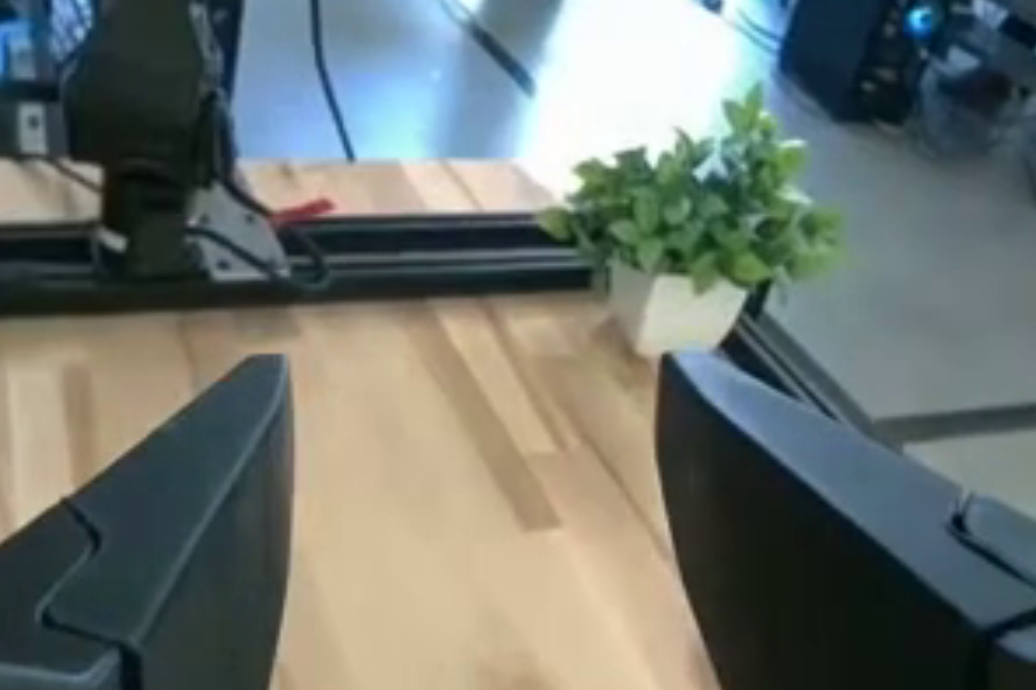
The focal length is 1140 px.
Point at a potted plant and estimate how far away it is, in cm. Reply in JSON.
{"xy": [691, 222], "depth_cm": 65.7}
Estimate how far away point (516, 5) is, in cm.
397.1
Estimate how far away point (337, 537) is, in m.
0.55
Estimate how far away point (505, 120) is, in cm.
308.2
